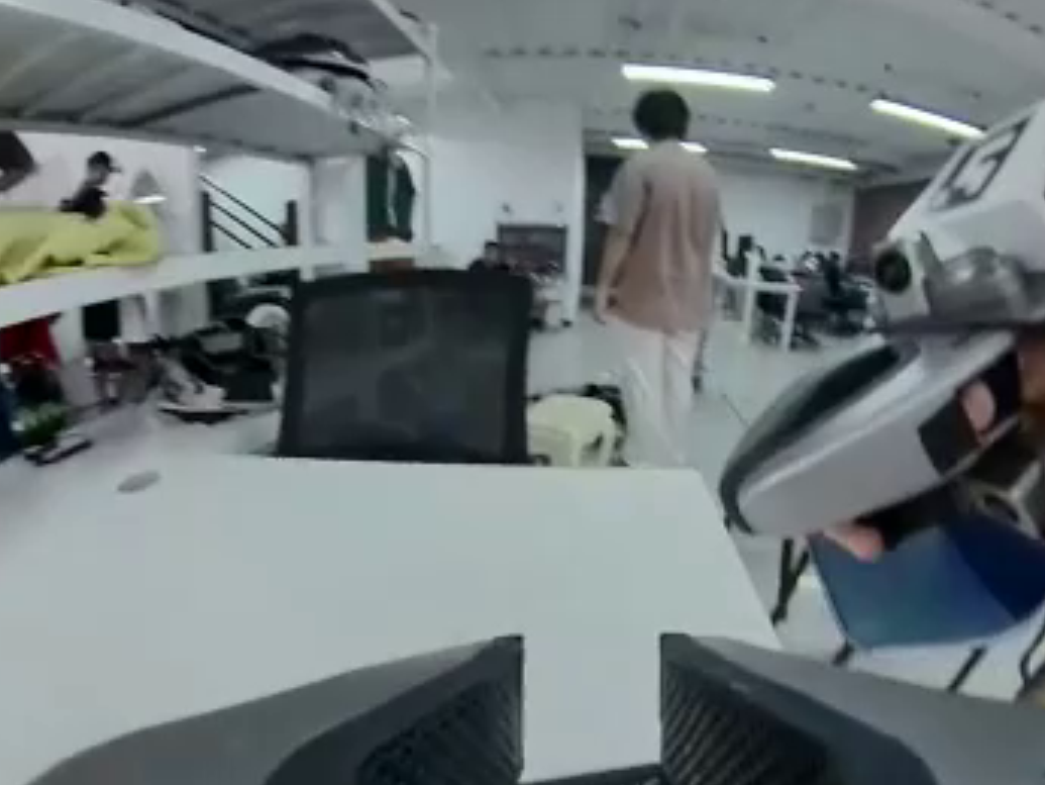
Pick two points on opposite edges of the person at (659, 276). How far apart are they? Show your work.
True size ≈ 42.8 cm
Edge pixels: (602, 272), (713, 280)
Size in pixels = √((713 - 602)² + (280 - 272)²) = 111 px
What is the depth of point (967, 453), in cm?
11.3
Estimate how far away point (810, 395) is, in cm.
16.7
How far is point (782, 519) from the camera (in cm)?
13.0
